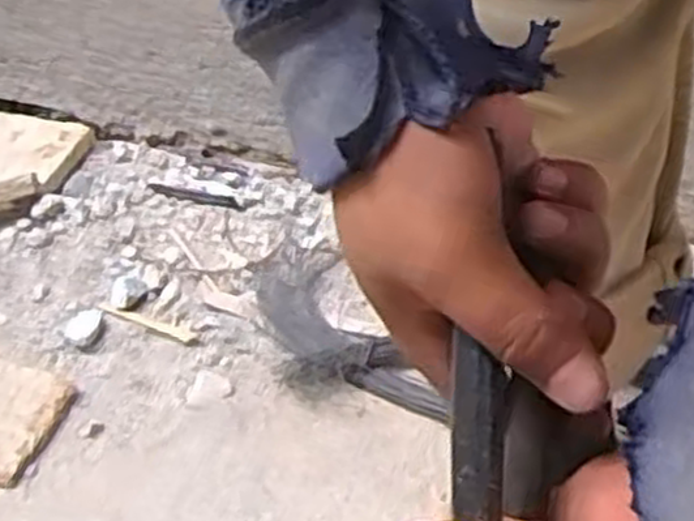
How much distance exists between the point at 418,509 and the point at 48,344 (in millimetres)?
310

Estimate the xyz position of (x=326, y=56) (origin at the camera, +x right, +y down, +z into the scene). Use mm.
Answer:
(-6, -58, 270)

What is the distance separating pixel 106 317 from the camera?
0.780 m

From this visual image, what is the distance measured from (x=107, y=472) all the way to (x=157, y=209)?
27.5 cm

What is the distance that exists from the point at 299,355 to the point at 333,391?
39 mm

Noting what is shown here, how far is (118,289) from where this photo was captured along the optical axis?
80.0 centimetres

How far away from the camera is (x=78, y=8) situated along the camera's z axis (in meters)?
0.863

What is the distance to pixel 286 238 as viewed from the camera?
844 millimetres

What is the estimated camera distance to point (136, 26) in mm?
861

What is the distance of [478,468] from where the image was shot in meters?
0.269

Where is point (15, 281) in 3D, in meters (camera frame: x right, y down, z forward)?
(-0.275, 0.014, 0.829)

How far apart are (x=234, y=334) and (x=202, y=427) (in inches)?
3.35

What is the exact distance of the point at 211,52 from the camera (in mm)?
844

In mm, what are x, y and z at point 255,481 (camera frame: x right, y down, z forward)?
(-60, 143, 680)

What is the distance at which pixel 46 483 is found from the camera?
26.86 inches

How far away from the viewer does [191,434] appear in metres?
0.706
